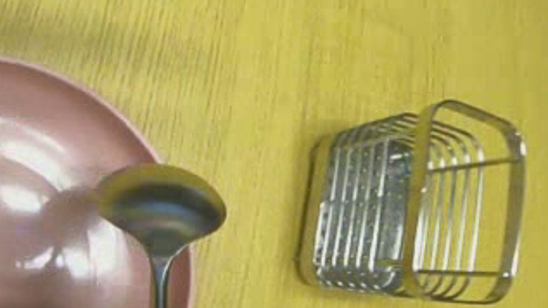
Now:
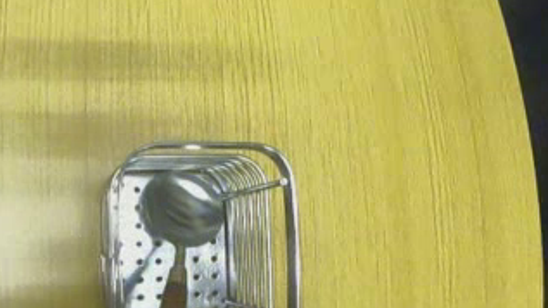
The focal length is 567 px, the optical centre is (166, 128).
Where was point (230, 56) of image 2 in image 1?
[418, 58]
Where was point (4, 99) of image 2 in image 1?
[240, 41]
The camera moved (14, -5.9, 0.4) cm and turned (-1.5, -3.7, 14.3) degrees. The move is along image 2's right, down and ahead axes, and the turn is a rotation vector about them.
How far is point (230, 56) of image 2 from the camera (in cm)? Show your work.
Match in image 1: (418, 58)
Lens distortion: too large to triangulate
Depth ~ 35.1 cm
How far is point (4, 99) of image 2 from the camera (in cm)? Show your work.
Match in image 1: (240, 41)
Lens distortion: too large to triangulate
Depth ~ 31.6 cm
